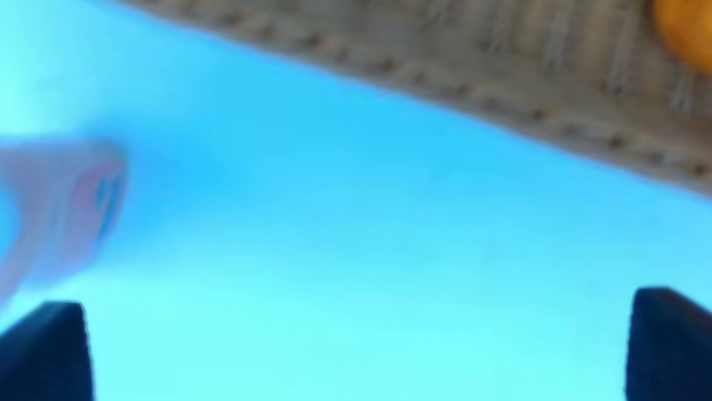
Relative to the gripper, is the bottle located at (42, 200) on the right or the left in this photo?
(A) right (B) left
B
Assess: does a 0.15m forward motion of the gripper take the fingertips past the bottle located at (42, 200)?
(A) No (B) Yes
B
